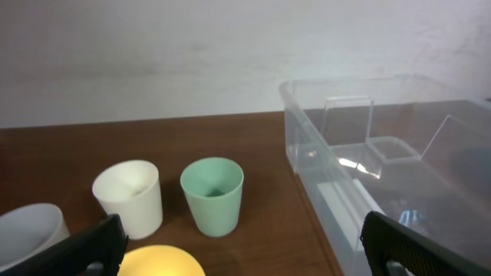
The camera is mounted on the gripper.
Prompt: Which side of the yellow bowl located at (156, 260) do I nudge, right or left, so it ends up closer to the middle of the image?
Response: Left

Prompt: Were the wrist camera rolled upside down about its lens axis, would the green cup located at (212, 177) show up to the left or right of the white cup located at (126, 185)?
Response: Left

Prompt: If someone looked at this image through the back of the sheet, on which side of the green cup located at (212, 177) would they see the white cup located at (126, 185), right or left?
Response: Right

